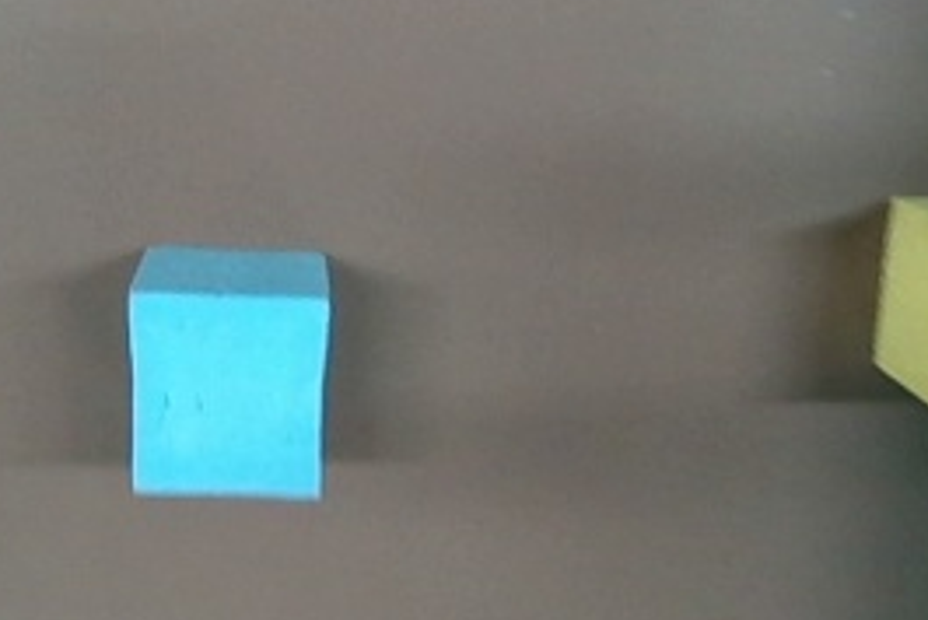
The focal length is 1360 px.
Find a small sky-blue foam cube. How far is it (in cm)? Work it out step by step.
Pixel: (229, 324)
Edges: (135, 370), (324, 375)
Span in the image = sqrt((324 - 135)**2 + (375 - 370)**2) = 189 px
Real span ~ 5.6 cm
Distance = focal length * real span / span in the image = 1360 * 5.6 / 189 = 40.3 cm
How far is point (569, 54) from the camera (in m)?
0.440
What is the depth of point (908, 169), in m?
0.457
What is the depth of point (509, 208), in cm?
45.3
